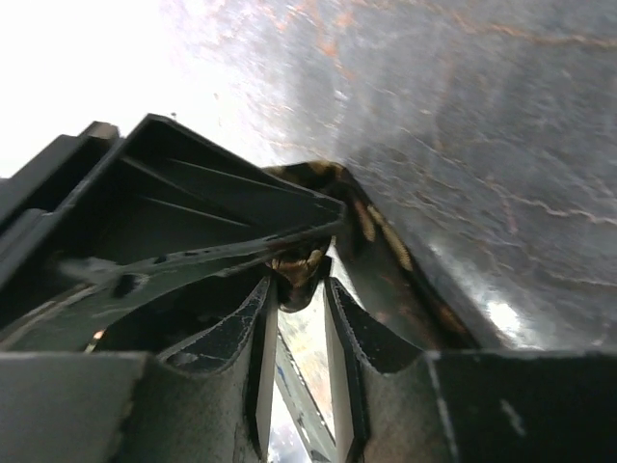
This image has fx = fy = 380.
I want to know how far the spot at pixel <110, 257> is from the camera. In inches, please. 4.5
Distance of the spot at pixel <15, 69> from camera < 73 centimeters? Yep
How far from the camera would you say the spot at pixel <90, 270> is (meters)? 0.098
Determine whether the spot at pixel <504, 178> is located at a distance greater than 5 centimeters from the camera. Yep
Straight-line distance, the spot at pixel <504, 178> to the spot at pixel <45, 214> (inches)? 4.8
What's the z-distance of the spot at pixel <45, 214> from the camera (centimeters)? 10.1
